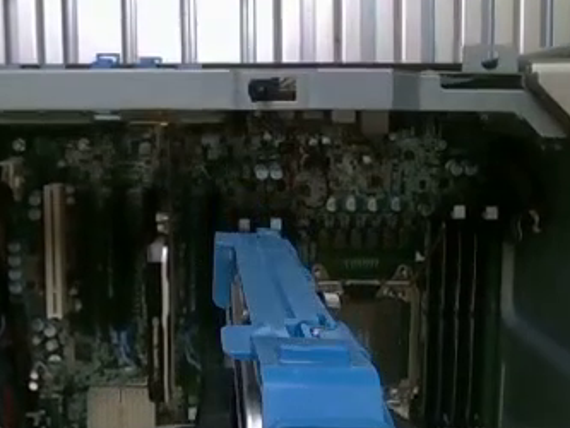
Distance, the motherboard at (332,202) to point (106,50) (mm)? Digits only.

179

What depth does the camera see the motherboard at (332,202) at (mm)? Digits only.

427

What depth does the camera see point (88,235) at (mm)? Digits only.

424

Report the depth value at point (12,240). [mm] Digits only.

417

Point (55,406) and point (170,240): which is further from the camera?

point (55,406)

Guess how far point (106,50) is from the lens. [mm] Digits only.

433

Looking at this photo, what's the depth of point (79,83) (mm)? Digits only.

268

